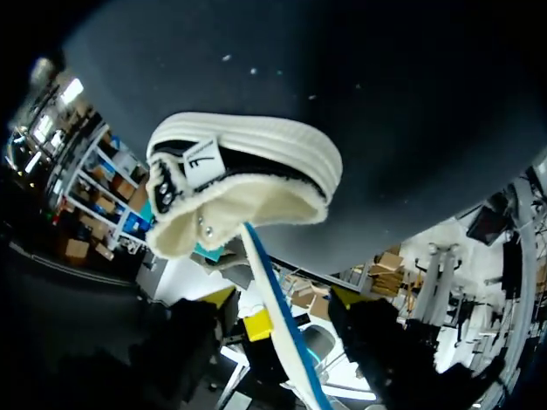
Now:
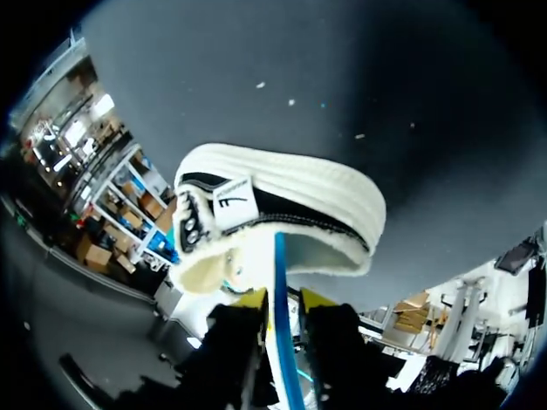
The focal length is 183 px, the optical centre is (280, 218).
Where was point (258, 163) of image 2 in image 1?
[223, 126]
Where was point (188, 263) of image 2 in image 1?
[165, 222]
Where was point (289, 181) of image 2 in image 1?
[250, 139]
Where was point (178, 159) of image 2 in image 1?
[149, 131]
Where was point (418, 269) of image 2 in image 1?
[381, 223]
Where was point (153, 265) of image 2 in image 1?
[131, 248]
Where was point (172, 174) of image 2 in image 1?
[144, 147]
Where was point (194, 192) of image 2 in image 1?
[165, 158]
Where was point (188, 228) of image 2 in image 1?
[162, 191]
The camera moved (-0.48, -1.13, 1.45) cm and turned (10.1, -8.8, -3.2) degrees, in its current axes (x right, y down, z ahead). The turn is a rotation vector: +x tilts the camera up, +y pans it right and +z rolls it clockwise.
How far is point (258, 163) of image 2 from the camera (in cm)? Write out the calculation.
In image 1: (223, 126)
Lens distortion: too large to triangulate
Estimated depth ≈ 13.4 cm
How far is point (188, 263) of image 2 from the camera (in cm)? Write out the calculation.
In image 1: (165, 222)
Lens distortion: too large to triangulate
Estimated depth ≈ 12.1 cm
